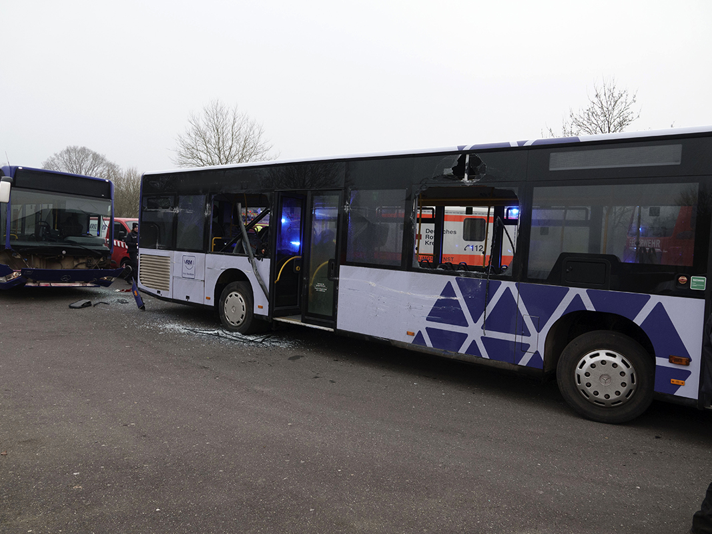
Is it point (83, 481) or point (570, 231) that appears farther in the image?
point (570, 231)

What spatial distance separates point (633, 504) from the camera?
3.58 m

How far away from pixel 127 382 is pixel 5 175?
8.13m

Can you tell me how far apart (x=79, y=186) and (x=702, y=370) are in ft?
41.2

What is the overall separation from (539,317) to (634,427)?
1377 mm

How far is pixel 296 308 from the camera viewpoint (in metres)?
8.64

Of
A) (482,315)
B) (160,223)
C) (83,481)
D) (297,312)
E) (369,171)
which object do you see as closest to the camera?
(83,481)

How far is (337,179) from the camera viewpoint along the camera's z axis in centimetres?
747

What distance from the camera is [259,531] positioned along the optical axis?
302 cm

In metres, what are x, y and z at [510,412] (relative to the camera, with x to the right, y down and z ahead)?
(1.64, 1.54, 5.52)

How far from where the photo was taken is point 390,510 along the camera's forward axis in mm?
3336

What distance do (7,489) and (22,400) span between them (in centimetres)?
204

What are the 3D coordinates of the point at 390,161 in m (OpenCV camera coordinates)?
(0.46, -1.40, 6.87)

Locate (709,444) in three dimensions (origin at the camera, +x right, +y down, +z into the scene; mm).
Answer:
(3263, 1634, 4824)

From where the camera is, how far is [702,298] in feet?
15.3

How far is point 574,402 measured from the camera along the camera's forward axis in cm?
536

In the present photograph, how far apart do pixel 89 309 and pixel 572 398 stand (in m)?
9.66

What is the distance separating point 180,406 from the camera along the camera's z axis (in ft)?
17.1

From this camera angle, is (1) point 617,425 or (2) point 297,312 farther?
(2) point 297,312

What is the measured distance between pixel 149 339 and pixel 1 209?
19.0 ft

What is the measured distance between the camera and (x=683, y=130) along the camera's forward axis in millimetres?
4810

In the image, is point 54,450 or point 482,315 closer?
point 54,450

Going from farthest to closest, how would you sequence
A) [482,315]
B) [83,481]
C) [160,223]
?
[160,223], [482,315], [83,481]
